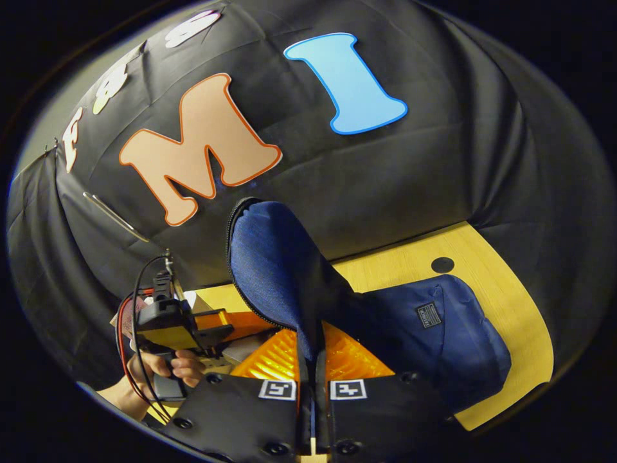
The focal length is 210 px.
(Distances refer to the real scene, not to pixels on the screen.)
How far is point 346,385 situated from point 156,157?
1.871ft

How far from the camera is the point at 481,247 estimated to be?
0.355m

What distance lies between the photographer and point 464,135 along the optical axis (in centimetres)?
30.6

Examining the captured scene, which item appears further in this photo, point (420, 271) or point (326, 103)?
point (420, 271)

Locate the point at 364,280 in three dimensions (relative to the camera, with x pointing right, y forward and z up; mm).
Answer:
(130, 457, -129)

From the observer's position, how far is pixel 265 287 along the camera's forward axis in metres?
0.110

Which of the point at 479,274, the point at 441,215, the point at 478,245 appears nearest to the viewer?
the point at 479,274

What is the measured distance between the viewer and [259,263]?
4.52 inches

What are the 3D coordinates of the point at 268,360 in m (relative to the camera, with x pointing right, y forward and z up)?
(-0.021, 0.084, -0.074)

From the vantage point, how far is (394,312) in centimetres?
27.7

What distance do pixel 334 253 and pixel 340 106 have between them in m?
0.397

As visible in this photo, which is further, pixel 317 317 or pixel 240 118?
pixel 240 118

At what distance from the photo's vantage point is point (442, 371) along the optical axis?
0.524ft

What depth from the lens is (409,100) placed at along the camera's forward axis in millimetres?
291

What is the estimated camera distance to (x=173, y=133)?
34.0cm

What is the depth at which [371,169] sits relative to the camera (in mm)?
389

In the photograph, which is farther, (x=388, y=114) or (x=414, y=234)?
(x=414, y=234)

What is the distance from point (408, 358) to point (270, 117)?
51.5 cm

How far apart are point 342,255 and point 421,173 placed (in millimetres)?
306

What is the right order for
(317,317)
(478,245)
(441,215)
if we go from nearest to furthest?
(317,317) → (478,245) → (441,215)

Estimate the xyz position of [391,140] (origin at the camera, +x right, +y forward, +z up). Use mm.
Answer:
(162, 349, 207)

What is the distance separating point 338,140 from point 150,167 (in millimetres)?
463

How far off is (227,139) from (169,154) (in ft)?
0.518
